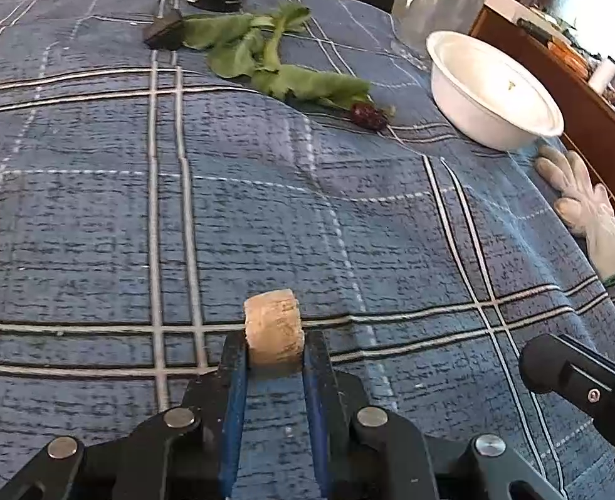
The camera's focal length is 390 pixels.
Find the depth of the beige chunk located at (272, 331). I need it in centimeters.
11.5 cm

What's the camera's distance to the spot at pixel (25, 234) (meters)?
0.122 m

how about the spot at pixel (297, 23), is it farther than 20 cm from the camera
Yes

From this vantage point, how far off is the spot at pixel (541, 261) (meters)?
0.232 m

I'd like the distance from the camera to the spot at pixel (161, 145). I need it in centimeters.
17.3 cm

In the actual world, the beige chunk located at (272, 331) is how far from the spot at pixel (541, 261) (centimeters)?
21.0 cm

